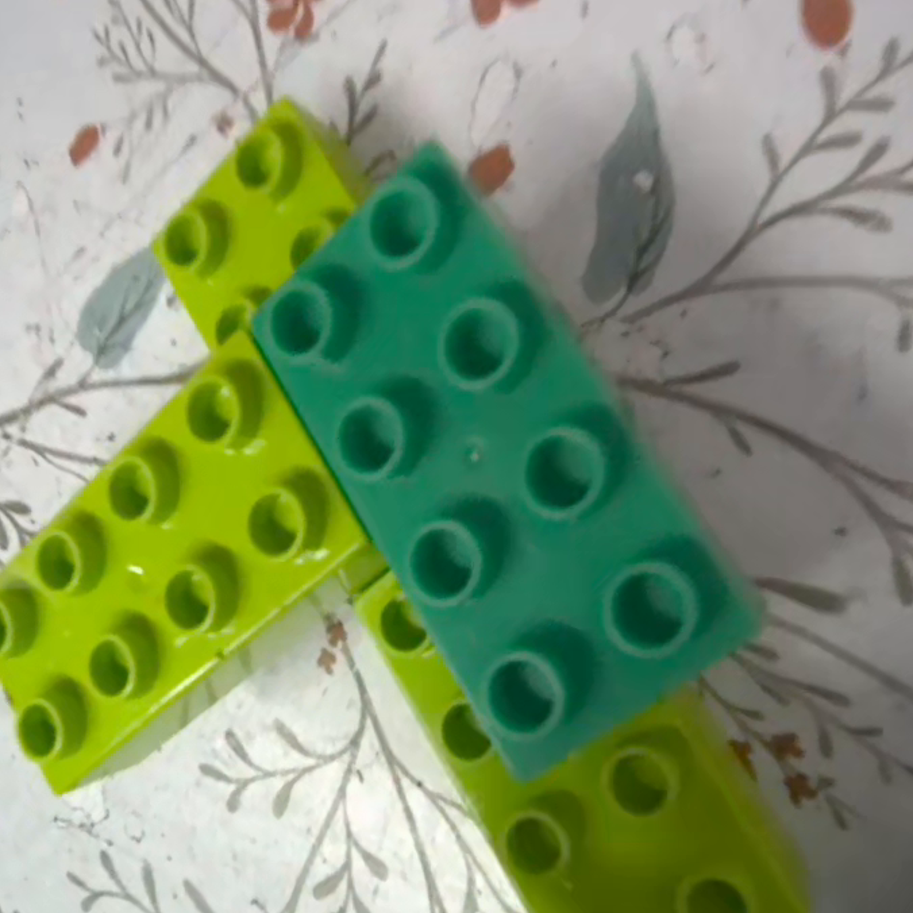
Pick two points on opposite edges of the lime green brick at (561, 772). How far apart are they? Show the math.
Actual size ≈ 3.2 cm
Opposite edges: (480, 819), (698, 696)
Size in the image = √((698 − 480)² + (819 − 696)²) = 250 px
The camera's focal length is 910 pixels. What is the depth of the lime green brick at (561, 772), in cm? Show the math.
Depth = focal length × actual size ÷ size in the image = 910 × 3.2 ÷ 250 = 11.6 cm
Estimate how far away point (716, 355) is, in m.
0.129
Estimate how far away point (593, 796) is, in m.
0.118
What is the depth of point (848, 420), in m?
0.122
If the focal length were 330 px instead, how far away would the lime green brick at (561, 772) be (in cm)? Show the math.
Depth = focal length × actual size ÷ size in the image = 330 × 3.2 ÷ 250 = 4.2 cm
